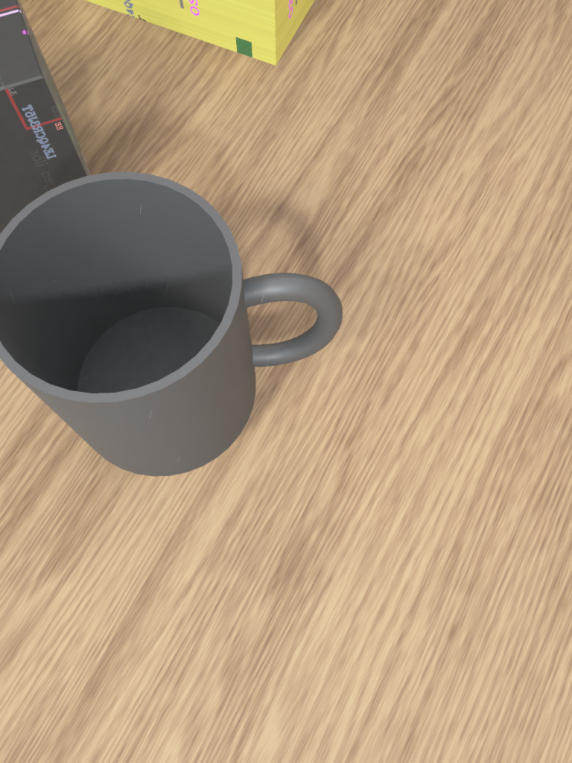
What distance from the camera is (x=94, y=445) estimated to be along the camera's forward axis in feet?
0.862

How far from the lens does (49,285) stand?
25.5 centimetres

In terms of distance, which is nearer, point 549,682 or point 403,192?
point 549,682

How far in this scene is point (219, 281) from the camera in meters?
0.267

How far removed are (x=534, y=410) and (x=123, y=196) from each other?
0.656 ft

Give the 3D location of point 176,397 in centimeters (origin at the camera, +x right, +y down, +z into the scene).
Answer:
(-3.5, 0.5, 21.2)

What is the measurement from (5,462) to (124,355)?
70 millimetres

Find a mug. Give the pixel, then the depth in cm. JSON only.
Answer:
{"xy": [140, 316], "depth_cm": 31.6}

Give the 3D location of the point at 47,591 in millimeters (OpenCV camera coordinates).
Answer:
(-99, 87, 275)

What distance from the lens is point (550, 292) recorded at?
324mm

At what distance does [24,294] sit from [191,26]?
0.726ft

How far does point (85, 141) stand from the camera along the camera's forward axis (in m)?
0.358

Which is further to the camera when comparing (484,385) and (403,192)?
(403,192)

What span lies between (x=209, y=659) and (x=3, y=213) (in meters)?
0.222

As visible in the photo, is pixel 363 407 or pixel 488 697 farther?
pixel 363 407

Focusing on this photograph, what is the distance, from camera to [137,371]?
0.306 metres

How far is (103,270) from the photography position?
0.275 metres

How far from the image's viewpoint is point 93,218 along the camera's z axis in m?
0.245
